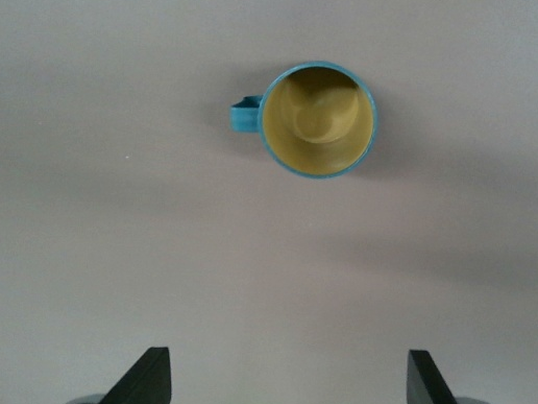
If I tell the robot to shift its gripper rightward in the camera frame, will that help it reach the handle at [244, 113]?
no

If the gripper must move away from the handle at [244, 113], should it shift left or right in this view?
right

